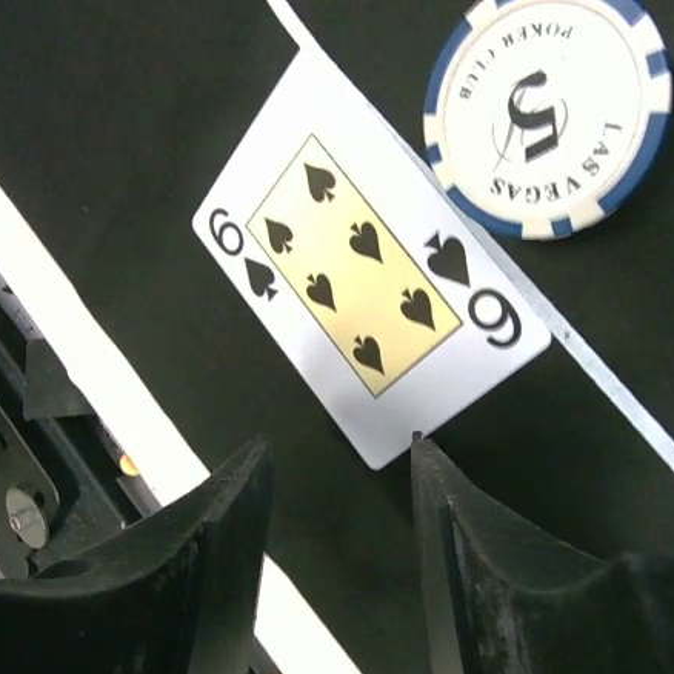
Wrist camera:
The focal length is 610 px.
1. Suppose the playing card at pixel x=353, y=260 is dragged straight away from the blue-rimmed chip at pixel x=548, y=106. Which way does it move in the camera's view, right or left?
left
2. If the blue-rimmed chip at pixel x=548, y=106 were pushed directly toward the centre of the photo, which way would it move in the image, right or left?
left
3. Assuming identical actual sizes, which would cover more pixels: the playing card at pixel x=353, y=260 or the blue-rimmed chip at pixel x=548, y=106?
the blue-rimmed chip
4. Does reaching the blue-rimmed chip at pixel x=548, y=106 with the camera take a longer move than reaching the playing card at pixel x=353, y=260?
no
